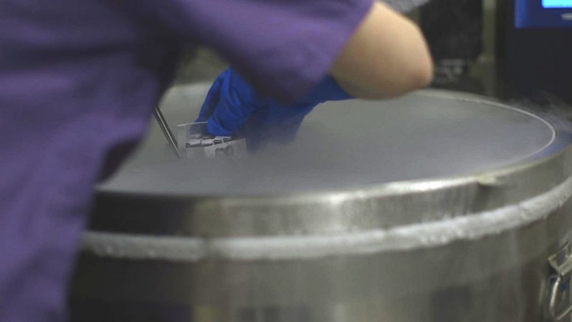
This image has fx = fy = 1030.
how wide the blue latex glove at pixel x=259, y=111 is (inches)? About 4.7 inches across.
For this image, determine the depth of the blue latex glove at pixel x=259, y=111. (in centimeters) Depth: 162.3 centimeters.
